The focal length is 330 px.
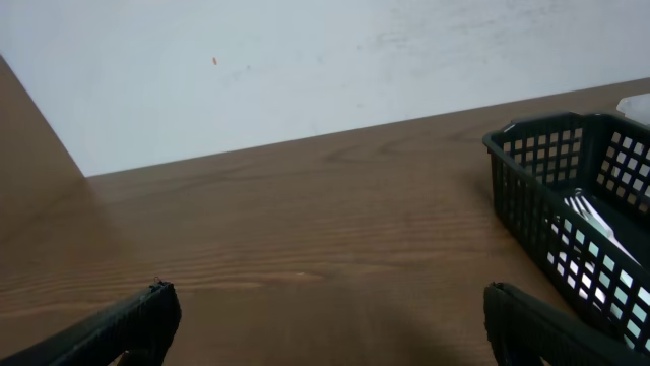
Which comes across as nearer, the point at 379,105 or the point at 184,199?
the point at 184,199

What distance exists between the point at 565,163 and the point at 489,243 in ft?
0.416

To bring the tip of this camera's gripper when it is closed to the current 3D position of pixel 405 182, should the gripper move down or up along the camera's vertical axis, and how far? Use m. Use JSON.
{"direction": "up", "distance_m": 0.035}

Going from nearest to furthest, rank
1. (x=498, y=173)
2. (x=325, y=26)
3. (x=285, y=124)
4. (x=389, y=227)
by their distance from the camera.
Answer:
(x=498, y=173)
(x=389, y=227)
(x=325, y=26)
(x=285, y=124)

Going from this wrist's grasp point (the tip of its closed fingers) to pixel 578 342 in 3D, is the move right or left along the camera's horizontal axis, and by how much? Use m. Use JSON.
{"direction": "right", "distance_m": 0.047}

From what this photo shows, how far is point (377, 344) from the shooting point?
0.840ft

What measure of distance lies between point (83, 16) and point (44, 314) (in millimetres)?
442

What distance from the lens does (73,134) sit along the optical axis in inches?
24.42

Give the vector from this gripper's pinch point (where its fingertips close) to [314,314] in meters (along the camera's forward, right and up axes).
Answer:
(0.195, -0.010, -0.082)

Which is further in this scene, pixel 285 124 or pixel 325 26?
pixel 285 124

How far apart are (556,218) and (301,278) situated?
224 mm

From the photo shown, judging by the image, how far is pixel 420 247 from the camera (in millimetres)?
333

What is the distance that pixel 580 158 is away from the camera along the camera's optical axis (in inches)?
13.24

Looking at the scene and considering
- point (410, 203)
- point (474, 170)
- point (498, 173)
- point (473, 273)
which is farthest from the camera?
point (474, 170)

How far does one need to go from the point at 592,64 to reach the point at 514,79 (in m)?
0.127

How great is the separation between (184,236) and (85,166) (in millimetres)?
391

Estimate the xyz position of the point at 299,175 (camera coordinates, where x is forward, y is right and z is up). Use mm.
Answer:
(507, -43, 12)

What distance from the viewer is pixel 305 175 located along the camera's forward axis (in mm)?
503

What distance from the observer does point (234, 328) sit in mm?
293

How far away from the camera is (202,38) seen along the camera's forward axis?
0.526 metres

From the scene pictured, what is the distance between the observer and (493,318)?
0.295 ft

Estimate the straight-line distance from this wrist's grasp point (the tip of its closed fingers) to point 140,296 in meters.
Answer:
0.048

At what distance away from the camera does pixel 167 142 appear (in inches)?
24.66

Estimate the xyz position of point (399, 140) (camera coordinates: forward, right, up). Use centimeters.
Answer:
(54.1, 11.8, 7.0)

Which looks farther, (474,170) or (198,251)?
(474,170)

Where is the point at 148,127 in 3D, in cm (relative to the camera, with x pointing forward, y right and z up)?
(61.0, -33.2, 10.4)
